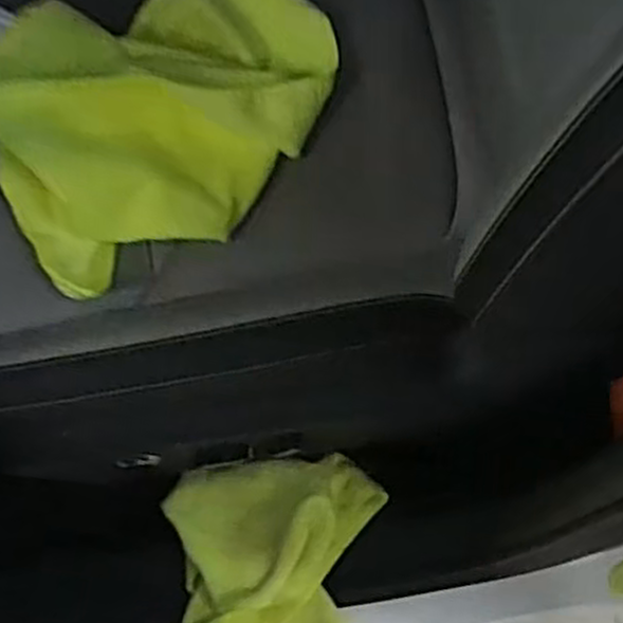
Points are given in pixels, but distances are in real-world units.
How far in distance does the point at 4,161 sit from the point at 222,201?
151 millimetres

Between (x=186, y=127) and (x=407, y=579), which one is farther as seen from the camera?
(x=407, y=579)

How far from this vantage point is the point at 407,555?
0.78 meters

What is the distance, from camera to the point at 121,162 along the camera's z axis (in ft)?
2.12

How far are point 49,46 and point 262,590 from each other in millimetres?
468

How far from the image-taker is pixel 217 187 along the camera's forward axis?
2.124 feet

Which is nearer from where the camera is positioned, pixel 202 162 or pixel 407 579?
pixel 202 162

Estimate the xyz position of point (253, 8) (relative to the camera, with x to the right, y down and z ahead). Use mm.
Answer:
(-38, -223, 690)

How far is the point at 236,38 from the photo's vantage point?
27.17 inches

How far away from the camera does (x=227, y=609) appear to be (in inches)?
29.66

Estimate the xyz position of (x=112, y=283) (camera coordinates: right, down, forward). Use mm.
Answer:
(-140, -15, 642)

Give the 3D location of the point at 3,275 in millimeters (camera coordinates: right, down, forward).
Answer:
(-248, -23, 744)

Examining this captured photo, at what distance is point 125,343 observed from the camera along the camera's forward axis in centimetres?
63.4

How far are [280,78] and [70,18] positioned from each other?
0.507 feet

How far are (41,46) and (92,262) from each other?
0.15 m

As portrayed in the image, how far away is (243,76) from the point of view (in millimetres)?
653

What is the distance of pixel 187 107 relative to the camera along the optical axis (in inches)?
25.47

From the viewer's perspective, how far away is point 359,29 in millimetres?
747

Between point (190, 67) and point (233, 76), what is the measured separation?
32 millimetres

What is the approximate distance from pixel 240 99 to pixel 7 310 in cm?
26.7
